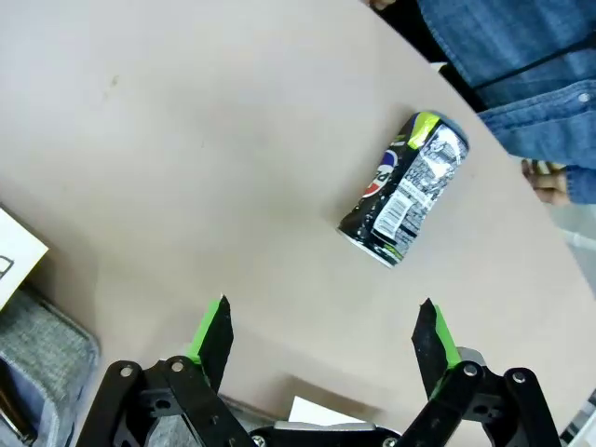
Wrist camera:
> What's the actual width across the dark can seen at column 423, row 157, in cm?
4.8 centimetres
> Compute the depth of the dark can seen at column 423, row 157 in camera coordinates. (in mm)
217 millimetres
